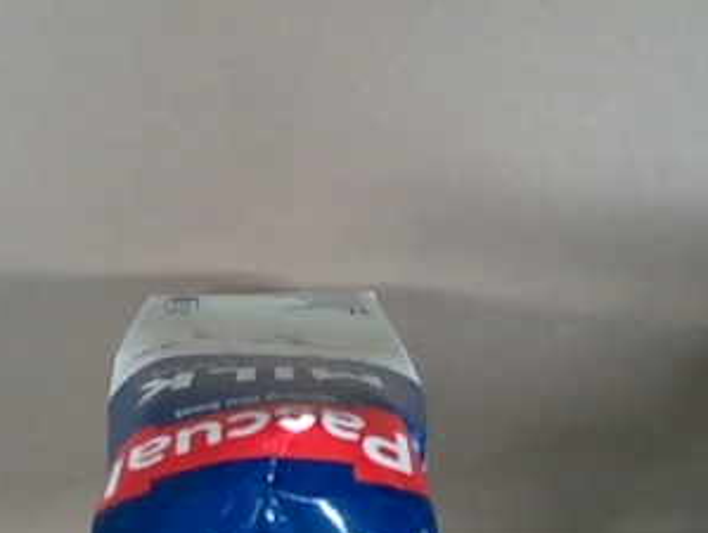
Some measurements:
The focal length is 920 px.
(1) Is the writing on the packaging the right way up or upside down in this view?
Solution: The writing appears upside down.
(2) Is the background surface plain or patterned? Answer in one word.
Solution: Plain
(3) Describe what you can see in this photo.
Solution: A blue and white Pascual milk carton with a red band is at the bottom of the view, with its printing upside down. Behind it is a plain greyish-beige surface with some soft shadows. Nothing else stands out in the scene.
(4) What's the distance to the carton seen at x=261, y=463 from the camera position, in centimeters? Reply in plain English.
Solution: 12.7 cm from the camera.
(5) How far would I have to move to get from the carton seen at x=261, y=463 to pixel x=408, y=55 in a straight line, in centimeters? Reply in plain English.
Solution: Roughly 25.1 cm.
